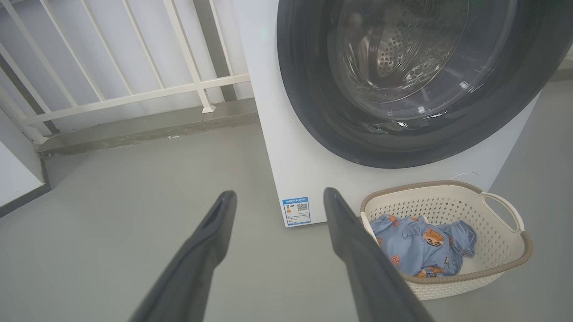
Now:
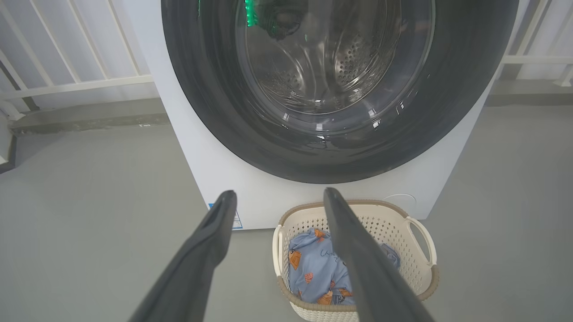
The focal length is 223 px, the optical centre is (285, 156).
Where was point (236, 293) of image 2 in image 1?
[323, 285]
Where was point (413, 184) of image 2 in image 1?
[477, 161]
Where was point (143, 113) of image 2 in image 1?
[172, 125]
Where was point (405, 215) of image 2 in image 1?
[480, 191]
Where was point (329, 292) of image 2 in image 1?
[423, 270]
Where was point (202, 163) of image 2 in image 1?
[284, 159]
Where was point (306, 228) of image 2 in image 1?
[378, 215]
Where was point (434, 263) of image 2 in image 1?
[522, 229]
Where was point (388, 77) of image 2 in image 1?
[459, 61]
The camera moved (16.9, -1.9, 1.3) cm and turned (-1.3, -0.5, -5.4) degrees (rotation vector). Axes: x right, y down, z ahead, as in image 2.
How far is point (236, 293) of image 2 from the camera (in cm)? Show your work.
Same point in image 1: (323, 285)
Lens distortion: small
With the camera's turn undone = (323, 285) rotated by (1.3, 0.5, 5.4) degrees = (313, 282)
Parallax in x = 313 - 236 = 77 px
Pixels from centre = 313 - 285 = 28 px
Depth = (focal length · move right - pixels from centre · move ahead) / parallax = (223 · 16.9 - 28 · 1.3) / 77 = (3768.7 - 36.4) / 77 = 3732.3 / 77 = 48.5 cm
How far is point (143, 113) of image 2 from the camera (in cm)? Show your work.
Same point in image 1: (172, 125)
Lens distortion: small
With the camera's turn undone = (172, 125) rotated by (1.3, 0.5, 5.4) degrees = (178, 110)
Parallax in x = 178 - 143 = 35 px
Pixels from centre = 178 - 285 = -107 px
Depth = (focal length · move right - pixels from centre · move ahead) / parallax = (223 · 16.9 - (-107) · 1.3) / 35 = (3768.7 - (-139.1)) / 35 = 3907.8 / 35 = 111.7 cm
